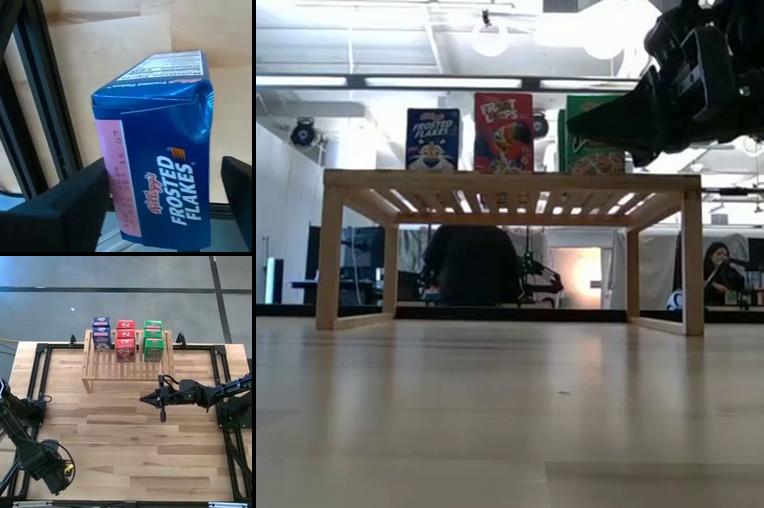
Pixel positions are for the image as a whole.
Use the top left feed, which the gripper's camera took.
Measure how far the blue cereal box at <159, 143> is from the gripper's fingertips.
About 3.6 centimeters.
